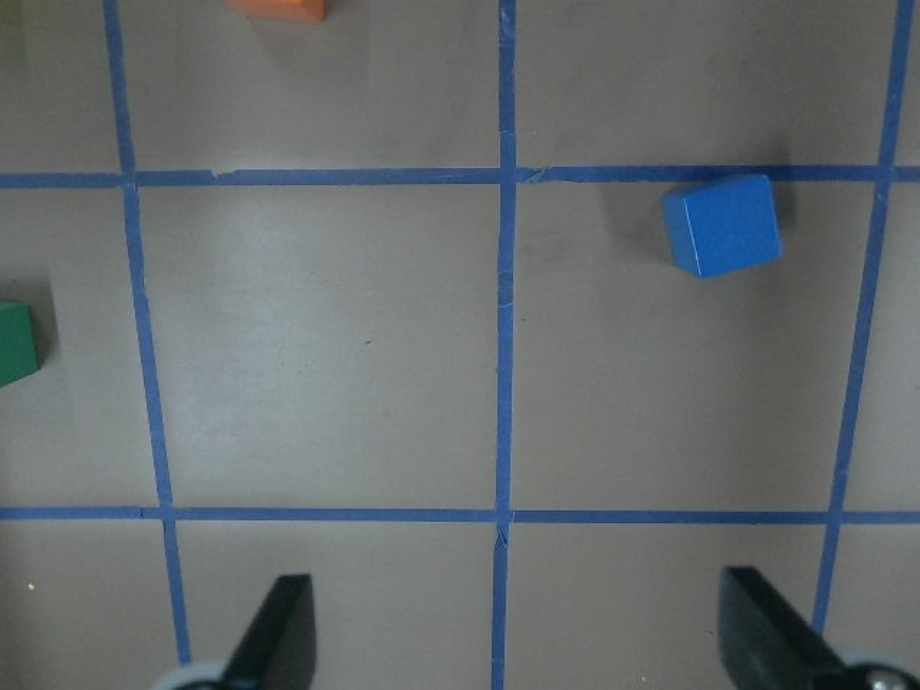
- end effector centering move for the block near column 723, row 229: 13.5 cm to the right, 10.2 cm up
- fingertip plane to the block near column 723, row 229: 23.4 cm
